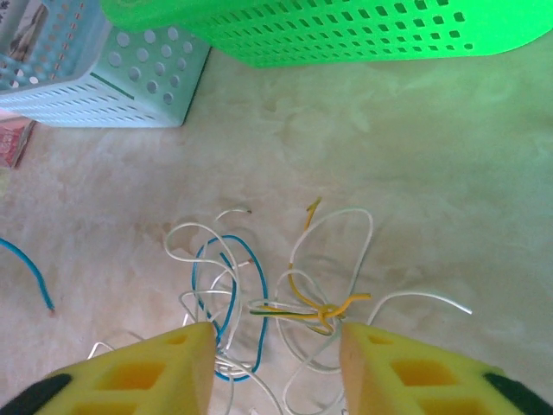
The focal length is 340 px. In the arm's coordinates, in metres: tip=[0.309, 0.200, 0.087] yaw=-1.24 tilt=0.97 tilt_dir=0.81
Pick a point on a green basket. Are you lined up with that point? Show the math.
Green basket: pixel (287, 32)
Going straight down, the gripper lands at: (372, 341)
Error right in the image ≈ -0.009 m
Error up in the image ≈ 0.140 m
Image right, in the arm's axes = (cos(yaw), sin(yaw)) = (cos(-1.24), sin(-1.24)) = (0.325, -0.946)
Image up, in the arm's axes = (-sin(yaw), cos(yaw)) = (0.946, 0.325)
Move = error right × image right + error up × image up = -0.009 × (0.325, -0.946) + 0.140 × (0.946, 0.325) = (0.130, 0.054) m
Target = tip + move = (0.309, 0.200) + (0.130, 0.054) = (0.439, 0.254) m
Distance to move = √(0.130² + 0.054²) = 0.141 m
Lined up (within 0.02 m)? 0.141 ≥ 0.02, so no
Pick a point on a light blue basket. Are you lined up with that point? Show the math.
Light blue basket: pixel (91, 73)
Going straight down, the gripper lands at: (372, 341)
Error right in the image ≈ -0.130 m
Error up in the image ≈ 0.154 m
Image right, in the arm's axes = (cos(yaw), sin(yaw)) = (cos(-1.24), sin(-1.24)) = (0.325, -0.946)
Image up, in the arm's axes = (-sin(yaw), cos(yaw)) = (0.946, 0.325)
Move = error right × image right + error up × image up = -0.130 × (0.325, -0.946) + 0.154 × (0.946, 0.325) = (0.103, 0.173) m
Target = tip + move = (0.309, 0.200) + (0.103, 0.173) = (0.412, 0.373) m
Distance to move = √(0.103² + 0.173²) = 0.201 m
Lined up (within 0.02 m)? 0.201 ≥ 0.02, so no
